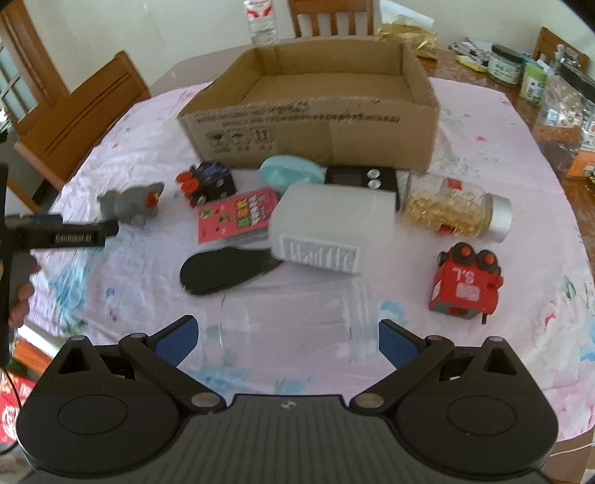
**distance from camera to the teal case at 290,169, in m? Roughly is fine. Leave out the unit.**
0.24

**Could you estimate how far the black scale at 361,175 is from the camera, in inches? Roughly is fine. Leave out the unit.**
10

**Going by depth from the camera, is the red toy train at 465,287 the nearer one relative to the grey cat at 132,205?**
Yes

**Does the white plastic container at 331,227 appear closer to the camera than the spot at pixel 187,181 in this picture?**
Yes

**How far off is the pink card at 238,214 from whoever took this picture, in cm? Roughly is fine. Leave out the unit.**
25

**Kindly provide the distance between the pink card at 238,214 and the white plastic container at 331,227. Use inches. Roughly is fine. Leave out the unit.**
4

